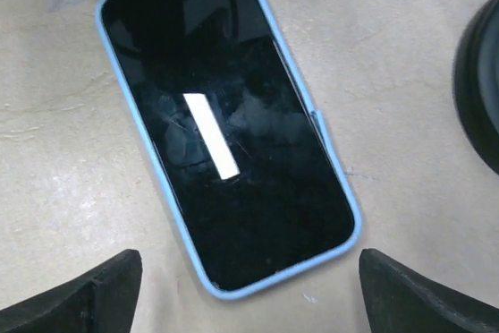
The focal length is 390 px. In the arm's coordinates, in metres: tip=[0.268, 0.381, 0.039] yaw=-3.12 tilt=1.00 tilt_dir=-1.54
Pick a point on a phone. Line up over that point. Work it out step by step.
Phone: at (229, 120)
Spot straight below the gripper: (251, 256)
Offset right in the picture ≈ -0.011 m
Offset up in the picture ≈ 0.062 m
Picture right, in the arm's axes = (cos(yaw), sin(yaw)) = (cos(-3.12), sin(-3.12)) = (-1.000, -0.022)
Picture up, in the arm's axes = (-sin(yaw), cos(yaw)) = (0.022, -1.000)
Move = offset right × picture right + offset up × picture up = -0.011 × (-1.000, -0.022) + 0.062 × (0.022, -1.000) = (0.012, -0.062) m
New position = tip + move = (0.268, 0.381) + (0.012, -0.062) = (0.280, 0.319) m
Distance to move = √(0.012² + (-0.062)²) = 0.063 m
Already lined up (within 0.02 m)? 0.063 ≥ 0.02, so no
